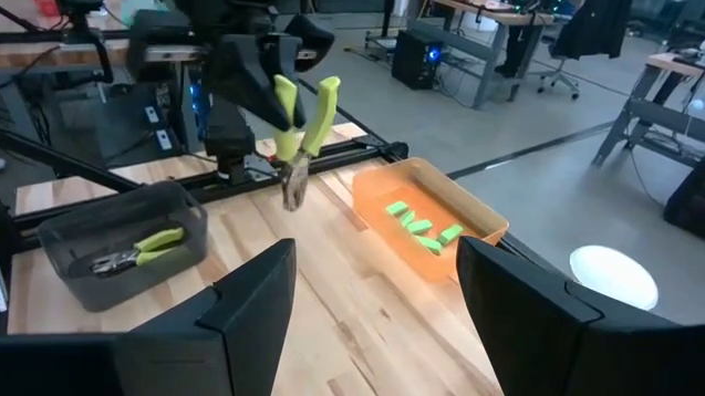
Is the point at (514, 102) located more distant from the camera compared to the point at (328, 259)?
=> yes
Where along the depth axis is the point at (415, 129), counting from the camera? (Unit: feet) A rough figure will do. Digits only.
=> 10
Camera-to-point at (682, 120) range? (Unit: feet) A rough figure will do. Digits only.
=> 8
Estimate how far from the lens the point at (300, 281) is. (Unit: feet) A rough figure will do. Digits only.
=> 2
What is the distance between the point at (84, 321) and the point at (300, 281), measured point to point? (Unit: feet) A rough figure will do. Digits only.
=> 1
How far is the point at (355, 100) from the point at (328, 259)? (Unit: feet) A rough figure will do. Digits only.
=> 10
